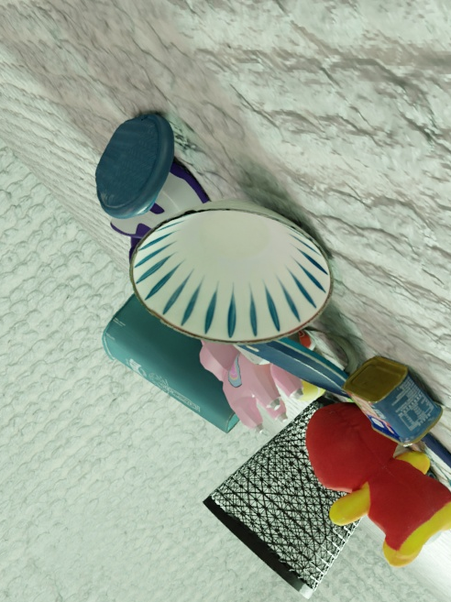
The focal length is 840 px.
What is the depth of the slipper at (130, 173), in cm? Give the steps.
Edge pixels: (160, 115), (110, 216)
Real span parallel to the image plane ≈ 11.2 cm
Span in the image = √((160 − 110)² + (216 − 115)²) = 113 px
Distance = focal length × real span / span in the image = 840 × 11.2 / 113 = 83.3 cm
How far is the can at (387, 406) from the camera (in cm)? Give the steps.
Edge pixels: (363, 362), (424, 437)
Real span parallel to the image plane ≈ 9.3 cm
Span in the image = √((424 − 363)² + (437 − 362)²) = 97 px
Distance = focal length × real span / span in the image = 840 × 9.3 / 97 = 80.5 cm
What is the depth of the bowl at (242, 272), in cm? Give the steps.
Edge pixels: (129, 275), (332, 275)
Real span parallel to the image plane ≈ 18.1 cm
Span in the image = 332 − 129 = 203 px
Distance = focal length × real span / span in the image = 840 × 18.1 / 203 = 74.9 cm
